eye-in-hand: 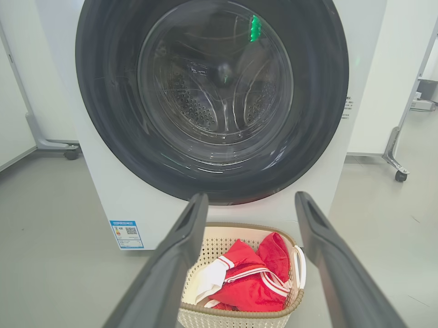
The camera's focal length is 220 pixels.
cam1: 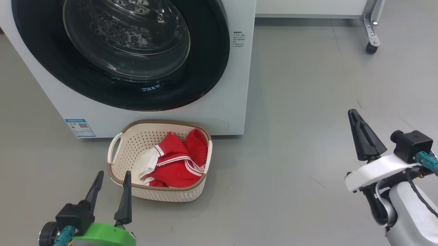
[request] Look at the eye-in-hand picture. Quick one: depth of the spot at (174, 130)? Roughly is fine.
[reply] about 0.50 m
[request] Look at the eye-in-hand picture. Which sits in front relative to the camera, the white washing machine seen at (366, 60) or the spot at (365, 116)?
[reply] the white washing machine seen at (366, 60)
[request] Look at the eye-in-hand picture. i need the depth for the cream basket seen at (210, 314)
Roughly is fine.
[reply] about 0.37 m
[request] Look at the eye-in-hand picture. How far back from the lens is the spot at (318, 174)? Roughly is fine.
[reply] about 0.49 m
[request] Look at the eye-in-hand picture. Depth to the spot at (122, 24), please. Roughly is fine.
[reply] about 0.40 m
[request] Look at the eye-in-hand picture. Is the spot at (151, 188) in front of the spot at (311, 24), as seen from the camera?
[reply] no
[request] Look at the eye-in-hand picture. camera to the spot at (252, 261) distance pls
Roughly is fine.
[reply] about 0.47 m
